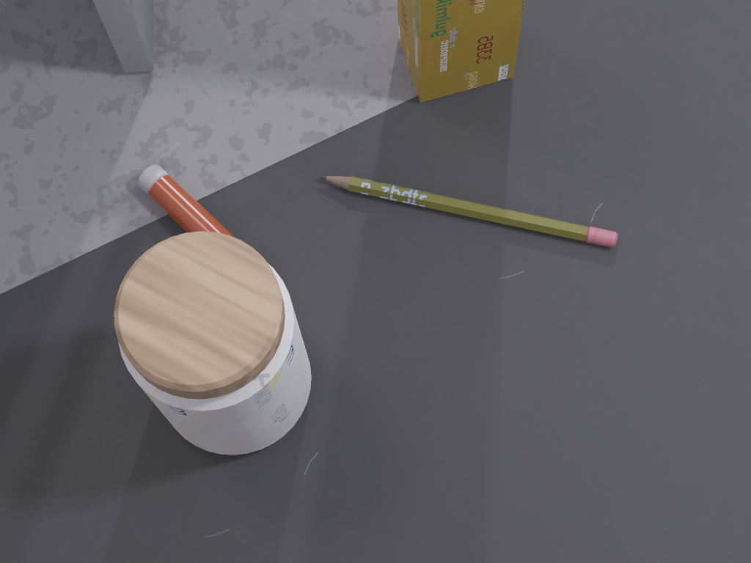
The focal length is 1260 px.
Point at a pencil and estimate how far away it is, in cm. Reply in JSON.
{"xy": [476, 210], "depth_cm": 58.0}
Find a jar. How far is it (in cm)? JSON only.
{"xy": [214, 341], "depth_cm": 45.7}
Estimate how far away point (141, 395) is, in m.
0.563
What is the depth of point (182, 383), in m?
0.452
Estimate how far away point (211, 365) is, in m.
0.454
